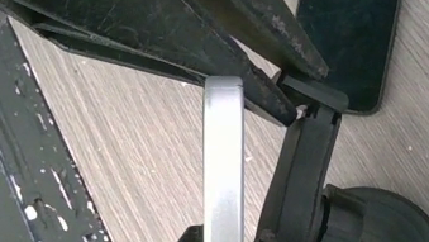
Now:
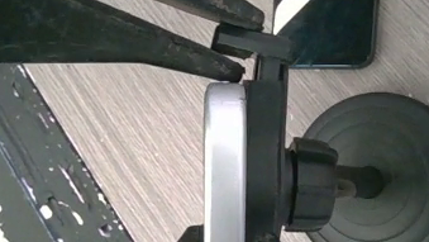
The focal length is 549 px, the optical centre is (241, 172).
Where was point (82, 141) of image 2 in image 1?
[79, 147]
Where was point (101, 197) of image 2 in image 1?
[90, 205]
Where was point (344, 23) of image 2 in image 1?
[356, 71]
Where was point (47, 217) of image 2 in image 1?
[31, 218]
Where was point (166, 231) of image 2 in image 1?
out of view
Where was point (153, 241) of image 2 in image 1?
out of view
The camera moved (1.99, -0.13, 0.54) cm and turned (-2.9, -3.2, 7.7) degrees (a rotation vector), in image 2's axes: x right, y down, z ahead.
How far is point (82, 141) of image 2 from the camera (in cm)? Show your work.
Same point in image 1: (79, 147)
Lens distortion: small
Without the rotation = (79, 147) rotated by (2.9, 3.2, -7.7) degrees = (108, 139)
Parallax in x = 108 - 82 = 26 px
Pixels from centre = 108 - 241 = -133 px
Depth = (focal length × move right - pixels from centre × move ahead) / parallax = (549 × 1.99 - (-133) × 0.54) / 26 = (1092.51 - (-71.82)) / 26 = 1164.33 / 26 = 44.8 cm
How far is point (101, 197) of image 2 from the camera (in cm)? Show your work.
Same point in image 1: (90, 205)
Lens distortion: small
Without the rotation = (90, 205) rotated by (2.9, 3.2, -7.7) degrees = (127, 195)
Parallax in x = 127 - 101 = 26 px
Pixels from centre = 127 - 241 = -114 px
Depth = (focal length × move right - pixels from centre × move ahead) / parallax = (549 × 1.99 - (-114) × 0.54) / 26 = (1092.51 - (-61.56)) / 26 = 1154.07 / 26 = 44.4 cm
